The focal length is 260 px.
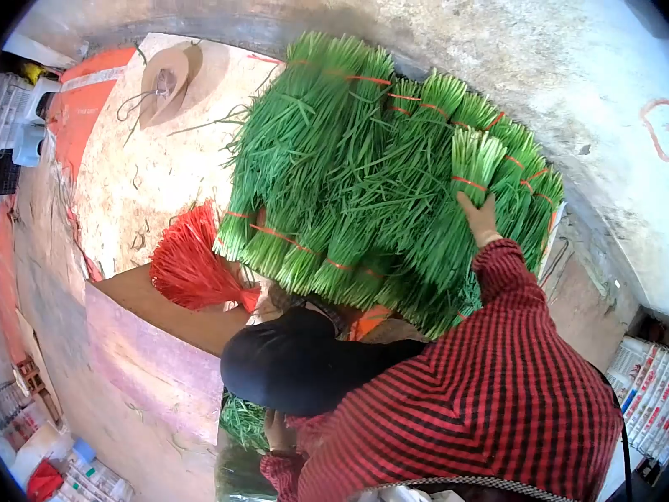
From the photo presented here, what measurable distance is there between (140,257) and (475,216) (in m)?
1.01

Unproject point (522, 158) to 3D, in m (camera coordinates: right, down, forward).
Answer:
(0.505, -0.251, 0.520)

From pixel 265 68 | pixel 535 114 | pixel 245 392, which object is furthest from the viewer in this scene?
pixel 265 68

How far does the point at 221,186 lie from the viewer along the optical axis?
694 millimetres

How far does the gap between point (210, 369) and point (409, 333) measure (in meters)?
0.43

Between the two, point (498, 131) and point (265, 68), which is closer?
point (498, 131)

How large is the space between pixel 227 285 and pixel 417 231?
1.752ft

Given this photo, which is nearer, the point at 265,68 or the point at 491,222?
the point at 491,222

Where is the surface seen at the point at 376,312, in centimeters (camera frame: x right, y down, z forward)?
(13.7, 20.1, 81.4)

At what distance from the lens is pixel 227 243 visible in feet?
2.10

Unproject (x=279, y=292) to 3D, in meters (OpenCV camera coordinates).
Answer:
(-0.155, 0.116, 0.702)

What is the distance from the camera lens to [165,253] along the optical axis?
62.2cm

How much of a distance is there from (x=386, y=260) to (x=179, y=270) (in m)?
0.58

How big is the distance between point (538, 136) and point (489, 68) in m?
0.27

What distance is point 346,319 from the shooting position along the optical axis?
28.14 inches

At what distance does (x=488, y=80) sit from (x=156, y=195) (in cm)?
102.8

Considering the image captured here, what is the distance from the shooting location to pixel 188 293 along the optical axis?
66.6 centimetres

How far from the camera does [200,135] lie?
2.175 ft

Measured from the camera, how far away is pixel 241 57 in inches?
24.19

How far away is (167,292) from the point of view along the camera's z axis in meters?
0.65

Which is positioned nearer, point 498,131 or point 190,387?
point 190,387

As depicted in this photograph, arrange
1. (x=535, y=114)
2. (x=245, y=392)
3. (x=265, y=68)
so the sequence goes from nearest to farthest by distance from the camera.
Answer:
1. (x=245, y=392)
2. (x=535, y=114)
3. (x=265, y=68)

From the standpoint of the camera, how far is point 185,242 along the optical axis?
0.65 meters
